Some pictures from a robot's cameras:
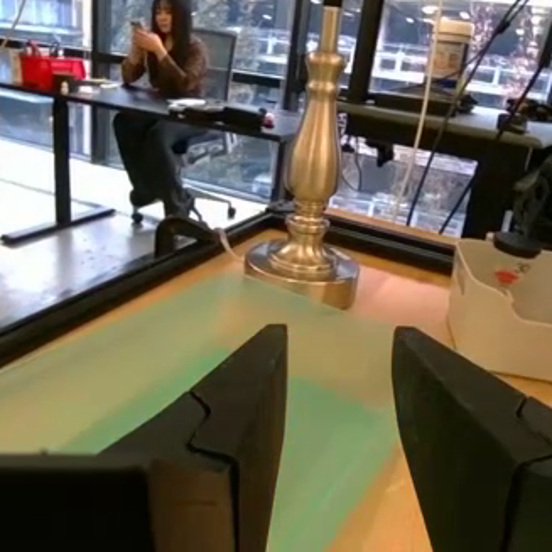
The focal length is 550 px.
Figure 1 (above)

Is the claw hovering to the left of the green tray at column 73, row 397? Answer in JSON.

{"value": false}

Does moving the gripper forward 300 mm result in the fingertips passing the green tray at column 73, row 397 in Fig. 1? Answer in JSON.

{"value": true}

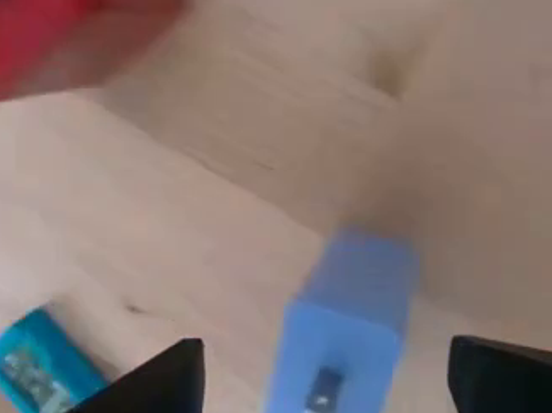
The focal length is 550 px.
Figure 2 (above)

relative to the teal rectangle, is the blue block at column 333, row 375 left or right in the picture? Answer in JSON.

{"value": "right"}

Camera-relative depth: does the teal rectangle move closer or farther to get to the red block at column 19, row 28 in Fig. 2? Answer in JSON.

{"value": "closer"}

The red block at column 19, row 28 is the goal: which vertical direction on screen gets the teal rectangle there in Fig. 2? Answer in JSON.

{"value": "up"}

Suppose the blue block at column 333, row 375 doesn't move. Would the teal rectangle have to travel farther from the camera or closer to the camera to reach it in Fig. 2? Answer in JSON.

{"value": "closer"}

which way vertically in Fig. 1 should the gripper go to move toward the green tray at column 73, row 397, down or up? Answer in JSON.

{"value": "down"}

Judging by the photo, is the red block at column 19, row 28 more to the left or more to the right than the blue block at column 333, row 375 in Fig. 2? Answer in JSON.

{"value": "left"}

